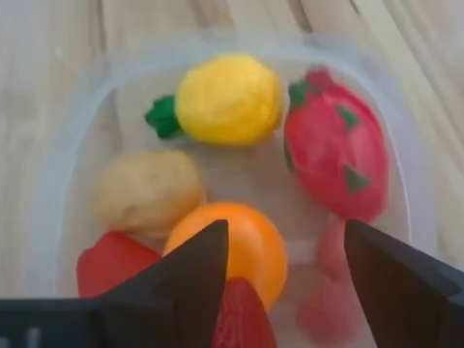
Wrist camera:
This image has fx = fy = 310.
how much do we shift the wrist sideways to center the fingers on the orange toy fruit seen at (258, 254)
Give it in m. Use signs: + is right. -0.012
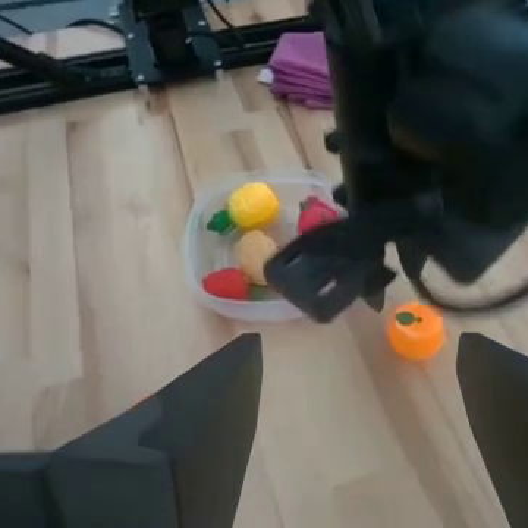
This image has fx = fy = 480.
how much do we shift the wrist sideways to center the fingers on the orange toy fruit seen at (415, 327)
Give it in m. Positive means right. 0.072
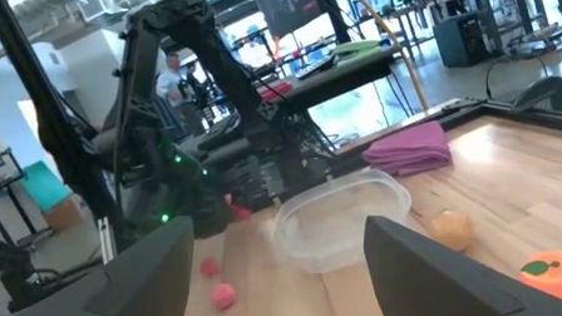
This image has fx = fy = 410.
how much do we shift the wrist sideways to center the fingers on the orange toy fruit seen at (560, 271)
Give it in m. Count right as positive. 0.210
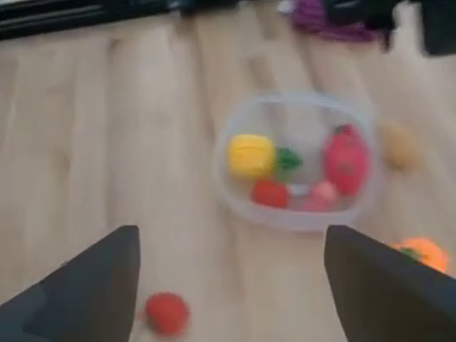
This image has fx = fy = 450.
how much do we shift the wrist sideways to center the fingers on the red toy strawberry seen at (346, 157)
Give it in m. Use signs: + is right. 0.145
